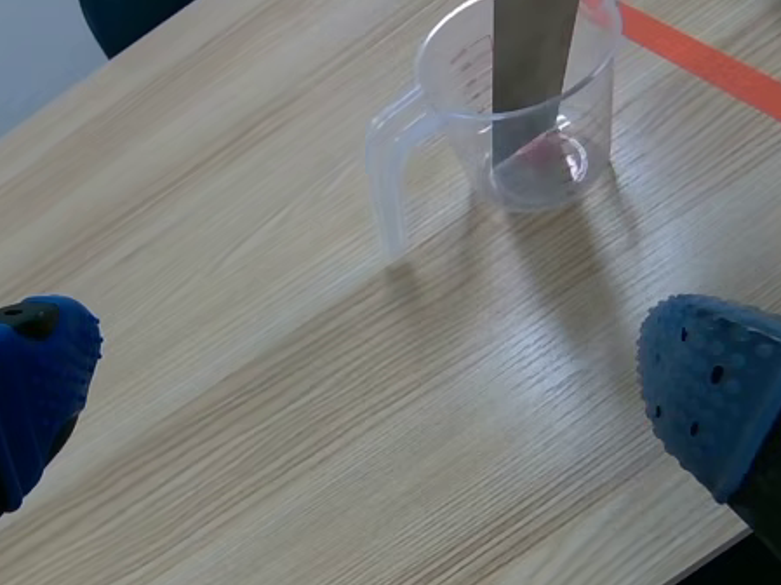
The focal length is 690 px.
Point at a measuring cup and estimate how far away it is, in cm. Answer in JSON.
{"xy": [520, 168], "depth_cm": 33.0}
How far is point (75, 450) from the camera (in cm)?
40.0
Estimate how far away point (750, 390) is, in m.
0.086
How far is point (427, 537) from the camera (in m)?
0.296
